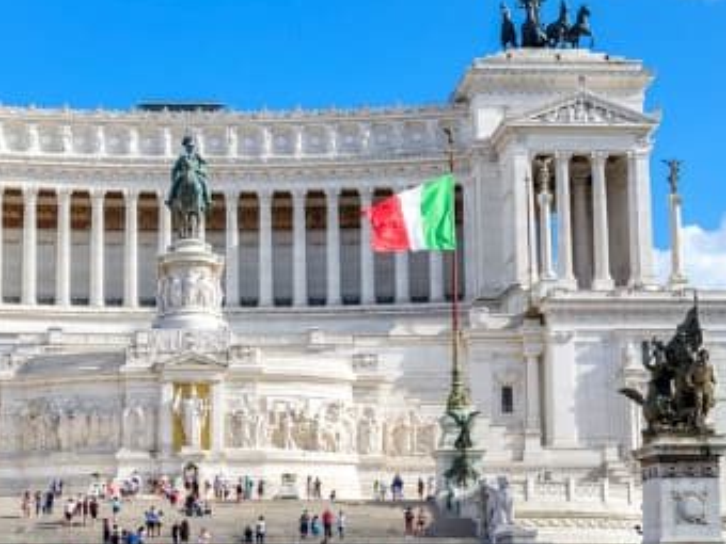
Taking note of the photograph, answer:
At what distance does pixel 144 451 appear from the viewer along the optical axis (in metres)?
76.9

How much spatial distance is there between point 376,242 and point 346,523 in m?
13.4

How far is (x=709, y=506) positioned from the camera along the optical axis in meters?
43.8

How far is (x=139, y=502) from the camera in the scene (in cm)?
6662

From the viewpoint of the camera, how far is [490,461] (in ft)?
257

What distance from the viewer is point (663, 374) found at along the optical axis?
44070 millimetres

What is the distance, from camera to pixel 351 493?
3076 inches

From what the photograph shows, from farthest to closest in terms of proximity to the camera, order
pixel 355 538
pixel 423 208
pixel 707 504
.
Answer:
pixel 423 208 > pixel 355 538 > pixel 707 504

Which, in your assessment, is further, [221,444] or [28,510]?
[221,444]

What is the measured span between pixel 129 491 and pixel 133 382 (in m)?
8.03

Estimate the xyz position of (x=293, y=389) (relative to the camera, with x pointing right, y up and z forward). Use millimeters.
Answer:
(-2750, -4663, 79441)

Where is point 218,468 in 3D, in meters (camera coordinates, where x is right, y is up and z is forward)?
(-5.50, -7.52, 76.38)

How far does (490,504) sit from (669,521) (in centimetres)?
1491

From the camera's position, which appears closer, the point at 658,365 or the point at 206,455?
the point at 658,365

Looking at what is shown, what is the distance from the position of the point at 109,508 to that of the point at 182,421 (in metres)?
13.3

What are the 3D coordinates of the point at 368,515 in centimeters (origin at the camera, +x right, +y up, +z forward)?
(16, -770, 6351)

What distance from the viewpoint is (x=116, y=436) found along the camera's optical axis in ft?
255

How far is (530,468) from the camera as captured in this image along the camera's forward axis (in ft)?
256

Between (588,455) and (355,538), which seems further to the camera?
(588,455)

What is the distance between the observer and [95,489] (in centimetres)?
7126

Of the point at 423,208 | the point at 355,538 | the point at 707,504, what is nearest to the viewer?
the point at 707,504

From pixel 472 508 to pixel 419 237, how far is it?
1411 centimetres

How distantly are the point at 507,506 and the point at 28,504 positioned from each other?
57.8 feet
